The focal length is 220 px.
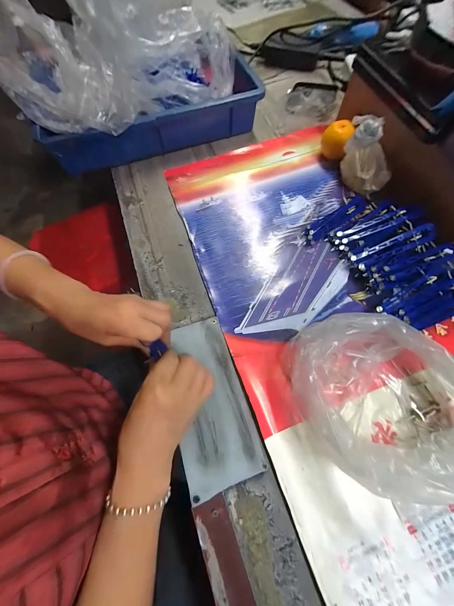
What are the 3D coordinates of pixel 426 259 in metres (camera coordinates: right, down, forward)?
(0.293, -0.063, 0.316)

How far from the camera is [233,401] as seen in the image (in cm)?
27.5

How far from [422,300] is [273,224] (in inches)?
9.90

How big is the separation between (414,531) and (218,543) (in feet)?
0.686

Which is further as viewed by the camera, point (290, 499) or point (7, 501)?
point (290, 499)

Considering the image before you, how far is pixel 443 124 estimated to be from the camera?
0.921 feet

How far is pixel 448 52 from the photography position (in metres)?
0.267

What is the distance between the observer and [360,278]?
1.118ft

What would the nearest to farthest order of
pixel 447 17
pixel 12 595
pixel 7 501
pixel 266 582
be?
pixel 12 595 → pixel 7 501 → pixel 266 582 → pixel 447 17

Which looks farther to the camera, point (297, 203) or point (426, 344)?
point (297, 203)

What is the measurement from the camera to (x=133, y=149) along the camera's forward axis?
427 mm

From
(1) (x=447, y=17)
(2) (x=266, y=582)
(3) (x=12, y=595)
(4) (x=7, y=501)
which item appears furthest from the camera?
(1) (x=447, y=17)

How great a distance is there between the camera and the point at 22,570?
0.150 meters

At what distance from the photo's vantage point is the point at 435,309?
0.991 feet

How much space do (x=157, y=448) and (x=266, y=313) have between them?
0.697 feet

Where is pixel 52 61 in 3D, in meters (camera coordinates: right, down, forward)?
(-0.282, -0.390, 0.349)

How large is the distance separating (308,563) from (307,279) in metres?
0.332

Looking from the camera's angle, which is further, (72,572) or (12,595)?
(72,572)

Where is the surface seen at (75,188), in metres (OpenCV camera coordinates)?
(-1.014, -0.763, 1.441)

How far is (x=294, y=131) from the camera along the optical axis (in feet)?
1.567

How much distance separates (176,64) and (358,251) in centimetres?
49.6

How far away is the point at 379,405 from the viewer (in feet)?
0.904

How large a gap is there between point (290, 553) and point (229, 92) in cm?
70.4
